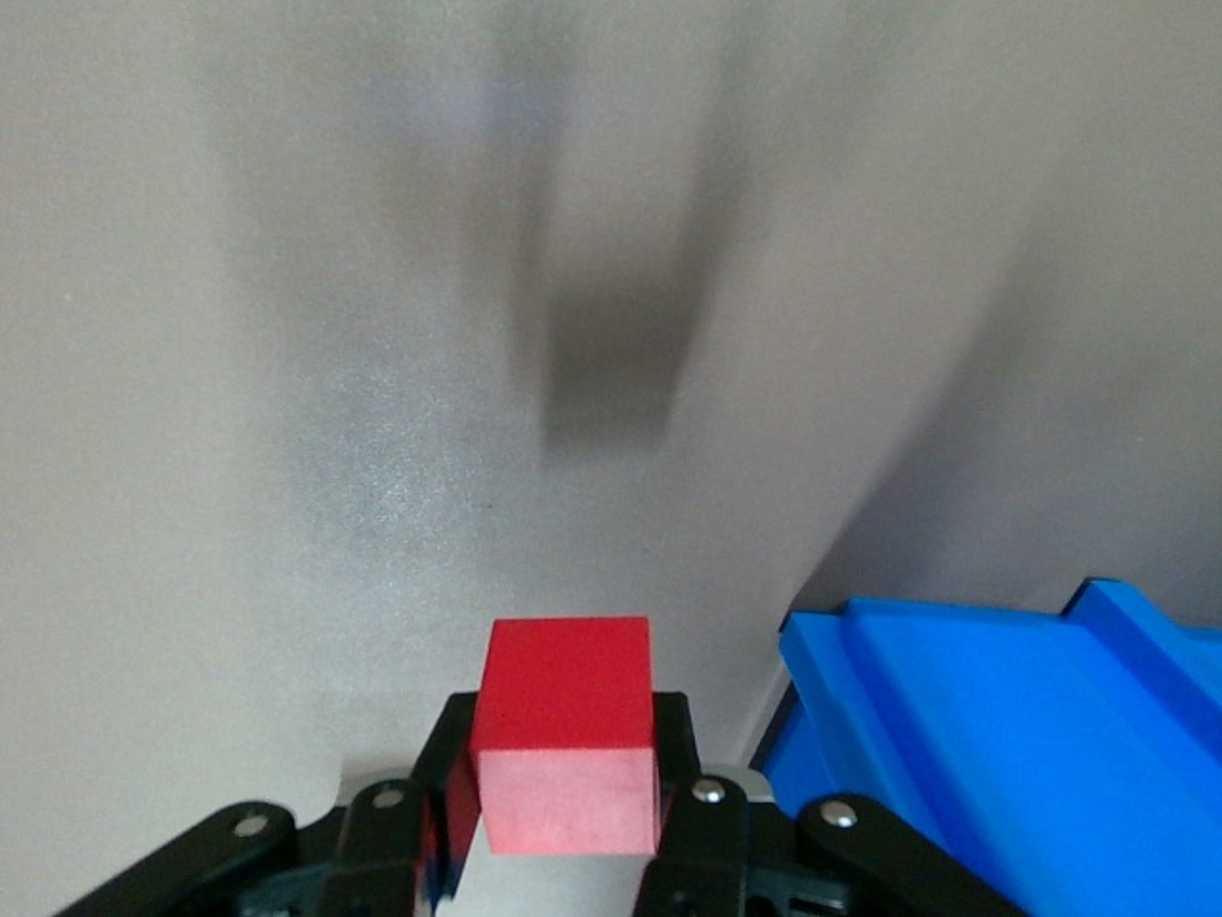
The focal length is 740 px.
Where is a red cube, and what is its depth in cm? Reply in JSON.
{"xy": [562, 736], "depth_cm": 13.9}
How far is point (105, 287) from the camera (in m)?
0.177
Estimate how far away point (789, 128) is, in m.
0.179
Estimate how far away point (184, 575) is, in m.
0.224
